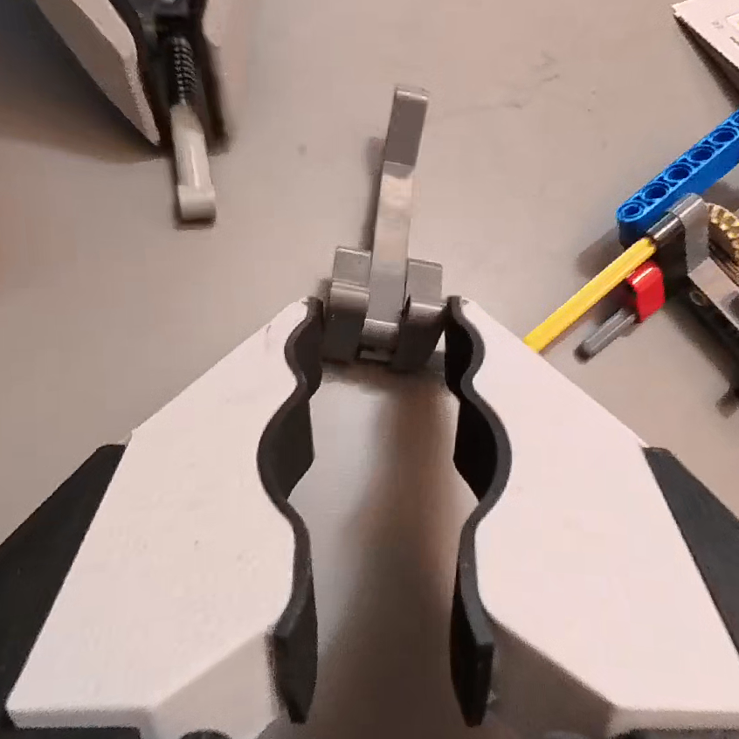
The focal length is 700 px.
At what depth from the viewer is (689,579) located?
7.4 centimetres

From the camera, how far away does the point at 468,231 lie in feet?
0.581

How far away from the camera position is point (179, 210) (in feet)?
0.542

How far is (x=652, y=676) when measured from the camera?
6.5 cm

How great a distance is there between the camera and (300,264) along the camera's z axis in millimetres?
167

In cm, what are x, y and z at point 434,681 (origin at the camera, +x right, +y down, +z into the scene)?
(1.3, 6.3, 14.2)

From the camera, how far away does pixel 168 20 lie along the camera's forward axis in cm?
17.1

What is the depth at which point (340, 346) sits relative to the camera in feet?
0.493

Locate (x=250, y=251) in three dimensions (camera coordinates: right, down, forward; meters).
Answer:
(-0.028, -0.028, 0.166)

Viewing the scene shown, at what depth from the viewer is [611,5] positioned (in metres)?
0.211

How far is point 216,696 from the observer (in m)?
0.067
